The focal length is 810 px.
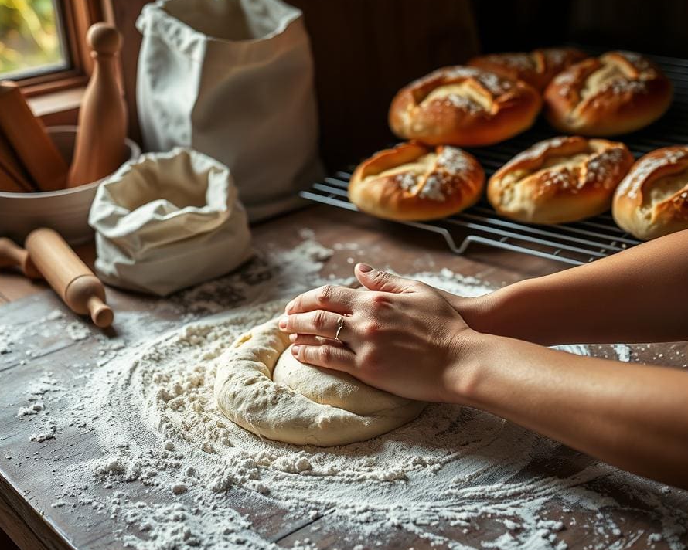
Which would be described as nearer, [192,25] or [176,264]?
[176,264]

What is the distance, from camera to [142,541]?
2.59 feet

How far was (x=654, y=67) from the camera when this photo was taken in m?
1.59

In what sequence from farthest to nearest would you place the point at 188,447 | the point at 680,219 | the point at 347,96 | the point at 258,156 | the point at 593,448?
1. the point at 347,96
2. the point at 258,156
3. the point at 680,219
4. the point at 188,447
5. the point at 593,448

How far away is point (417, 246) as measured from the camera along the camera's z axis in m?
1.39

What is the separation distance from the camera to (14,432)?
97 cm

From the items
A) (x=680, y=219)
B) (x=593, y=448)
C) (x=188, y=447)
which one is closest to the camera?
(x=593, y=448)

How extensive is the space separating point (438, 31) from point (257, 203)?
2.27 ft

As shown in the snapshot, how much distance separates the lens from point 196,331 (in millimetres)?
1161

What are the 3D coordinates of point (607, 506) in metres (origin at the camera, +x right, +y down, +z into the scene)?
(0.26, 0.23, 0.81)

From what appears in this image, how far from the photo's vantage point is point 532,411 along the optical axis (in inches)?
32.0

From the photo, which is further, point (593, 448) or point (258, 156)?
point (258, 156)

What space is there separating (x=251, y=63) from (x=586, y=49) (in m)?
0.93

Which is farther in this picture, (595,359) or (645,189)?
(645,189)

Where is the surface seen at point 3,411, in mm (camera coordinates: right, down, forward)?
(-422, 169, 1011)

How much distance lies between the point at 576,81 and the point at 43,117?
104 cm

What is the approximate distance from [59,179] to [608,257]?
95 cm

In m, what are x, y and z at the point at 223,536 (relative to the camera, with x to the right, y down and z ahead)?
(-0.12, 0.26, 0.80)

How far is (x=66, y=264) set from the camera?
4.10 ft

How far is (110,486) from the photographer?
871 millimetres

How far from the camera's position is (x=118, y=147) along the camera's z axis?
1.43 m

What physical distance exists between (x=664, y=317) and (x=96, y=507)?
67 cm

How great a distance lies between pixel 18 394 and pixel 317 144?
80cm
